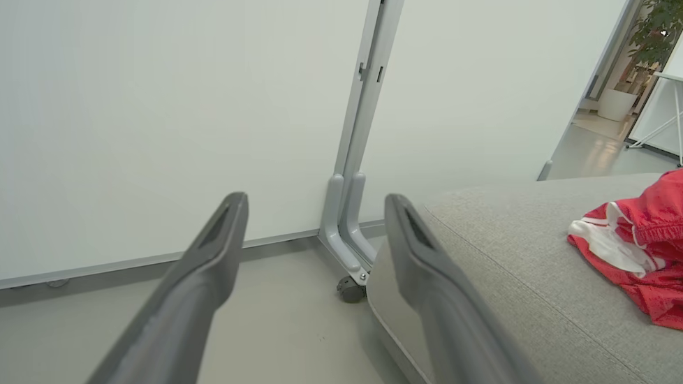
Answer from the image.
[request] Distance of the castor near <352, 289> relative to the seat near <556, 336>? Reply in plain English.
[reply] 438 mm
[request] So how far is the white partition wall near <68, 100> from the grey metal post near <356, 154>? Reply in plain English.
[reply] The distance is about 582 mm.
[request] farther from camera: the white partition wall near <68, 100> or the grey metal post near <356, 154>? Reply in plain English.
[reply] The grey metal post, I'd say.
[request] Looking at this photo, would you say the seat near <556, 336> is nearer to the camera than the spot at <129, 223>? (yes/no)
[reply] yes
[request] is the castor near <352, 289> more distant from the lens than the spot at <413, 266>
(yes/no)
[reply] yes
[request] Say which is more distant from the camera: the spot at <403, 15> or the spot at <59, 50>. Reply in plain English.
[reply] It's the spot at <403, 15>.
